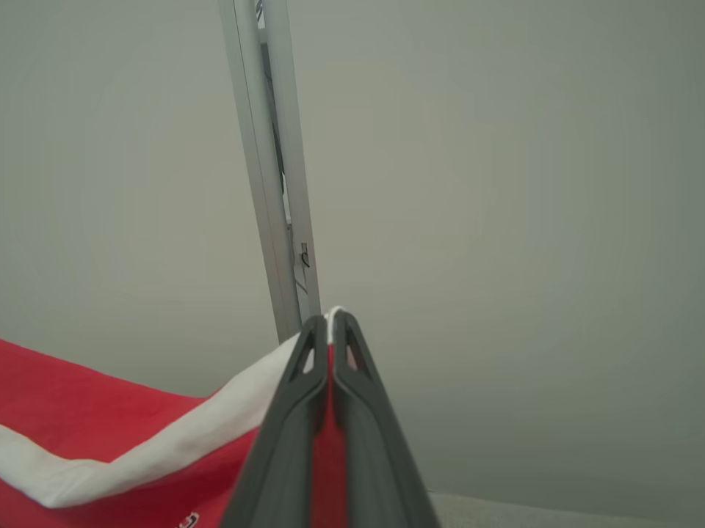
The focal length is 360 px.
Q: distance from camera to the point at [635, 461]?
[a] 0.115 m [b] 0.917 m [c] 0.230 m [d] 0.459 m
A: d
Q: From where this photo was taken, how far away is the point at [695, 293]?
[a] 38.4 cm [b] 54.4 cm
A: a
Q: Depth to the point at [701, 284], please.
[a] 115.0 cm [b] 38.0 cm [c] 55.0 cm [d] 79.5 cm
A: b
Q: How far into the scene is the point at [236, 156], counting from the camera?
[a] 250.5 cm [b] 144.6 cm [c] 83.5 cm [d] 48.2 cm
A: d
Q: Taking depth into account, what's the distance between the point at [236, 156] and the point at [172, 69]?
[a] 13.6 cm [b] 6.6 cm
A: a
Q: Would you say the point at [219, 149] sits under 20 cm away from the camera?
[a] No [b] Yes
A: a
